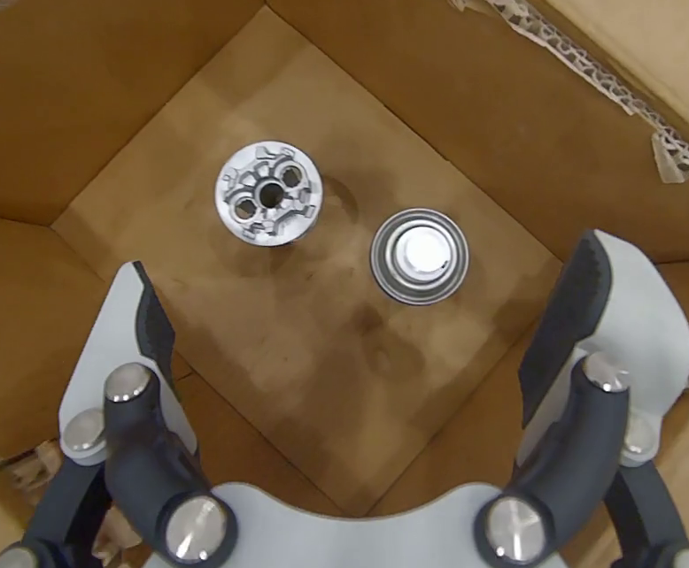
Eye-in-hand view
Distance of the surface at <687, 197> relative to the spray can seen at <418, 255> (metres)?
Approximately 0.104 m.
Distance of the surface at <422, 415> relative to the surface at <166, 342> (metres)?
Approximately 0.208 m.
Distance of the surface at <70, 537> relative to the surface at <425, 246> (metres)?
Approximately 0.138 m.
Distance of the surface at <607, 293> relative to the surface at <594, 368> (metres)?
Approximately 0.016 m.
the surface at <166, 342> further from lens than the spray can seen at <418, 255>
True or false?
False.
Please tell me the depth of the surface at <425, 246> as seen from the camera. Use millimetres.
Approximately 177 mm.
